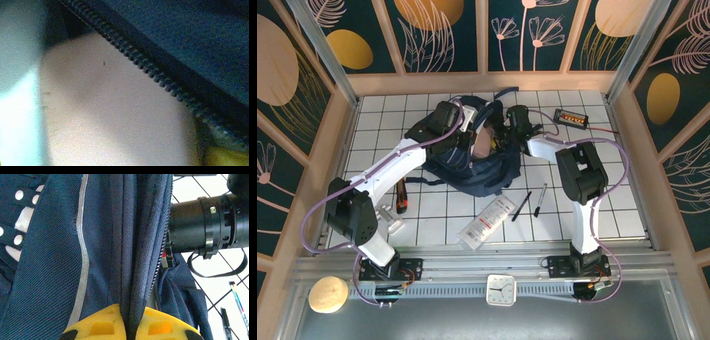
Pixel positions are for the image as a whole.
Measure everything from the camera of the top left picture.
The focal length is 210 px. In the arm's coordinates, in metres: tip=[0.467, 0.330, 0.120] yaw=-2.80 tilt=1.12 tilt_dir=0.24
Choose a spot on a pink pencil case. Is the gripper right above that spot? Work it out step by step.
Pink pencil case: pixel (111, 127)
Where the gripper would land: (132, 147)
Offset right in the picture ≈ -0.012 m
Offset up in the picture ≈ 0.006 m
Picture right, in the arm's axes = (cos(yaw), sin(yaw)) = (cos(-2.80), sin(-2.80)) = (-0.942, -0.335)
Picture up, in the arm's axes = (-sin(yaw), cos(yaw)) = (0.335, -0.942)
Move = offset right · picture right + offset up · picture up = -0.012 · (-0.942, -0.335) + 0.006 · (0.335, -0.942) = (0.013, -0.002) m
New position = tip + move = (0.467, 0.330) + (0.013, -0.002) = (0.480, 0.328) m
Distance to move = √(0.013² + (-0.002)²) = 0.013 m
Lined up (within 0.02 m)? 0.013 < 0.02, so yes
